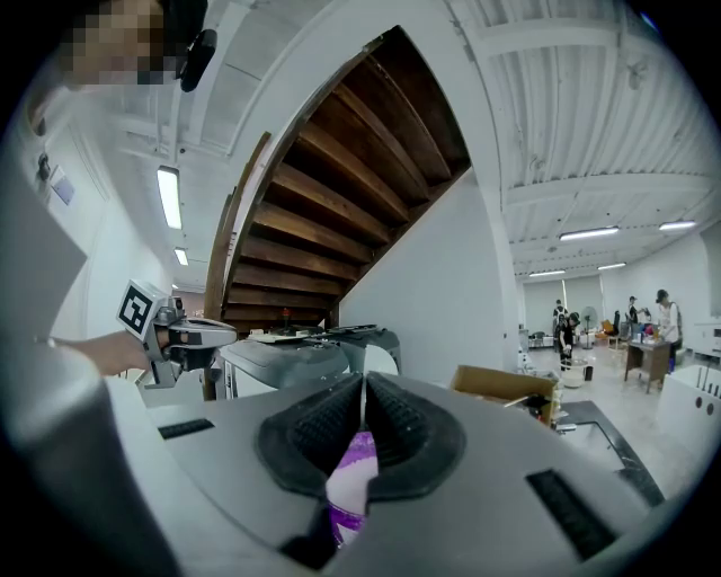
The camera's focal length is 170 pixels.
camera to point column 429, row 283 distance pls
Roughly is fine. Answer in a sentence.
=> Along the camera's viewing axis, point column 429, row 283 is 1.4 meters out.
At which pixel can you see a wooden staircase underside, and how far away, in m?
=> column 338, row 191, 1.1 meters
